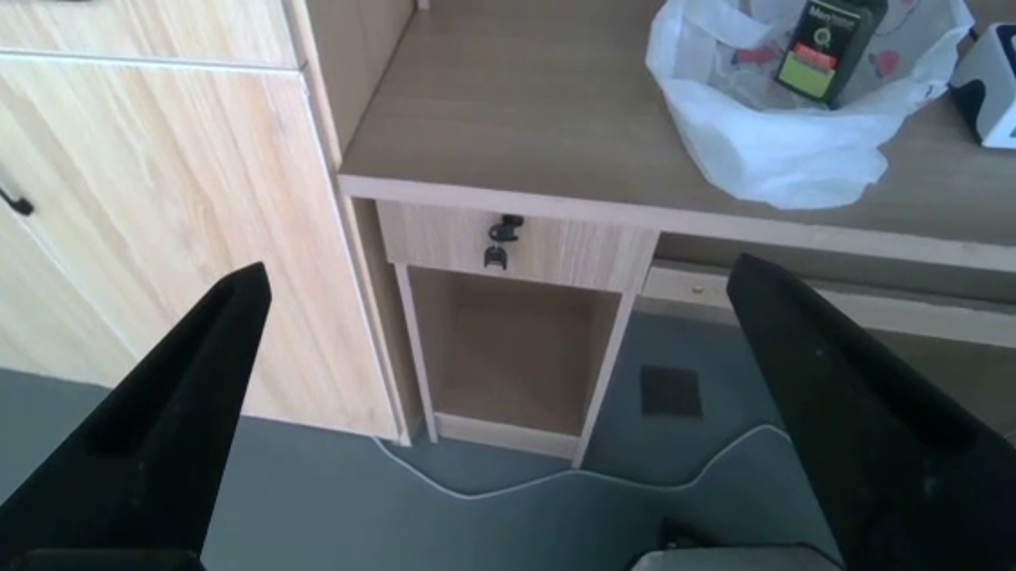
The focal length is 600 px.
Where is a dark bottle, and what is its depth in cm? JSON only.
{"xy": [843, 15], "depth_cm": 55.7}
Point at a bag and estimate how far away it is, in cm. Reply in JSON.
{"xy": [788, 152], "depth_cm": 49.4}
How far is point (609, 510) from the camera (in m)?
1.046
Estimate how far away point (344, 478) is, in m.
1.101
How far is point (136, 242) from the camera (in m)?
0.730
